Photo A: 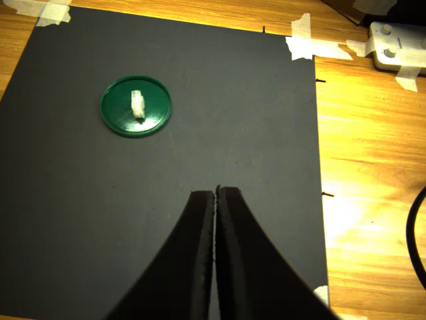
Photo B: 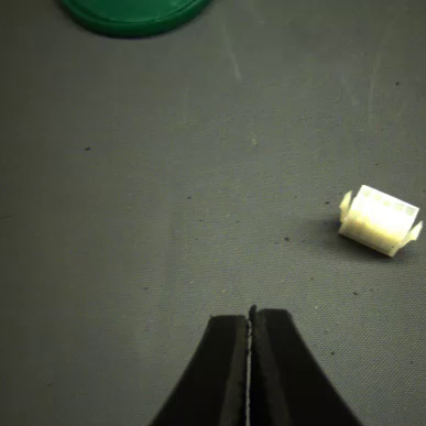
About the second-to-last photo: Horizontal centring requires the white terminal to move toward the right.
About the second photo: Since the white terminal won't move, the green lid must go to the right in the image to meet it.
